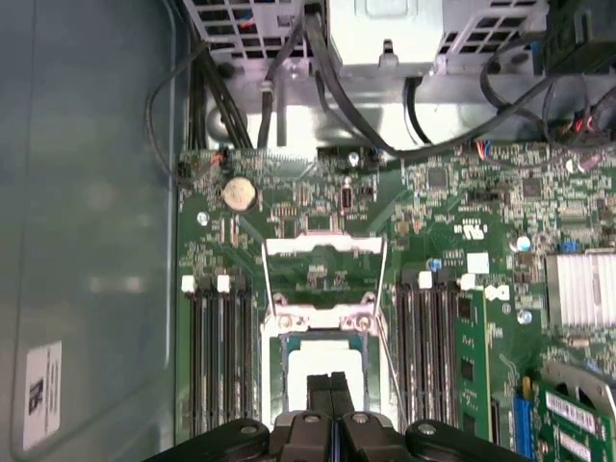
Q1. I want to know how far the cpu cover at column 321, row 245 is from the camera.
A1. 23.4 cm

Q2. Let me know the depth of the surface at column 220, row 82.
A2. 25.2 cm

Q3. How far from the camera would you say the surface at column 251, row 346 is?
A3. 23.0 cm

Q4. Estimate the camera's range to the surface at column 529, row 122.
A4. 25.1 cm

